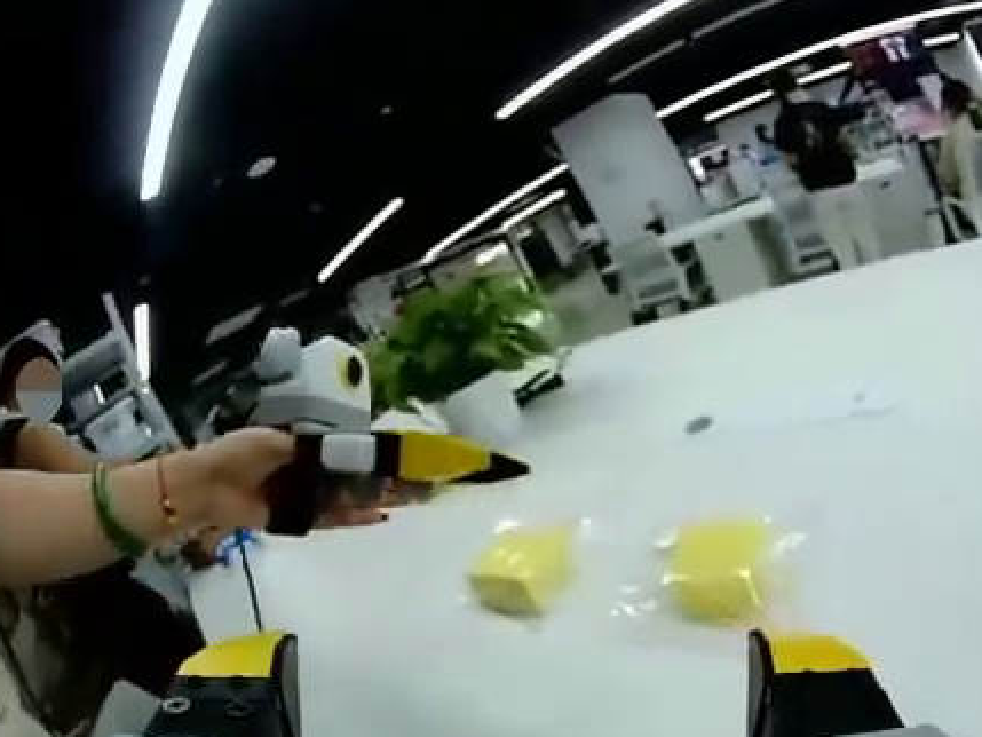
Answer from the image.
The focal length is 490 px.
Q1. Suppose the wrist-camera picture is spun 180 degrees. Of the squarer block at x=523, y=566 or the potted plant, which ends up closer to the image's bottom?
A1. The potted plant.

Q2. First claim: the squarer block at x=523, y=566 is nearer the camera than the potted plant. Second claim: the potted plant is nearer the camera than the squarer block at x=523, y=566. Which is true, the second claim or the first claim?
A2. The first claim.

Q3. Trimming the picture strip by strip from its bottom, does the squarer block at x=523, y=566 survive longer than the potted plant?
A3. No.

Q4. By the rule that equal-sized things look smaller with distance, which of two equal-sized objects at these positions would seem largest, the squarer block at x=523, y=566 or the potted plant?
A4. The squarer block.

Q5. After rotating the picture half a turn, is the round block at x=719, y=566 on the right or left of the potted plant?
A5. Left.

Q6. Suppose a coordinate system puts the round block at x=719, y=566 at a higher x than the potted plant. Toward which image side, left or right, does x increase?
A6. Right.

